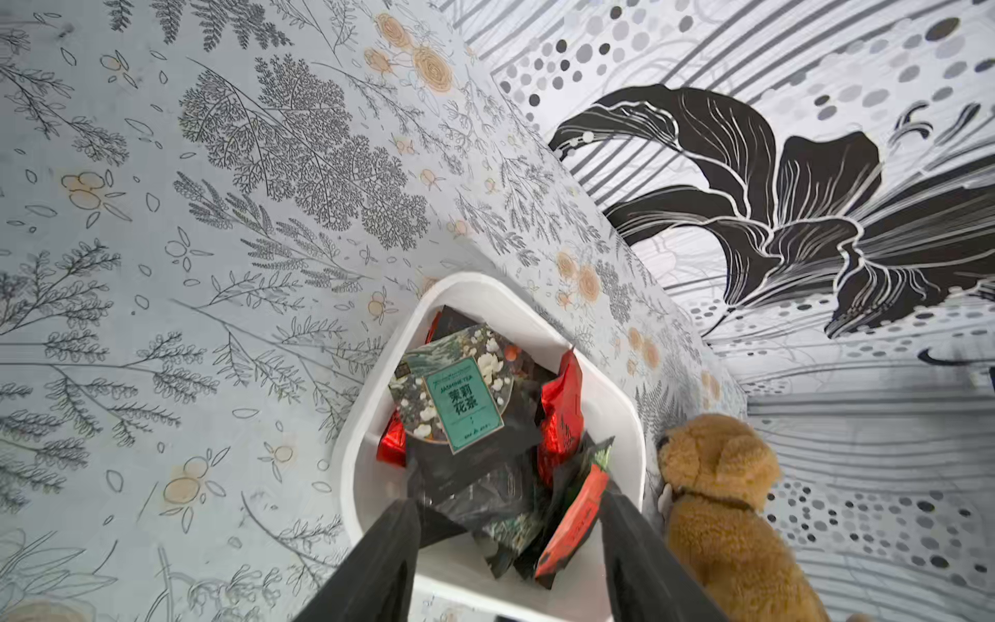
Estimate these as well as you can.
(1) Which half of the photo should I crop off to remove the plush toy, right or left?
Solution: Right.
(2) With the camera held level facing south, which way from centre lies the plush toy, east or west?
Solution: West.
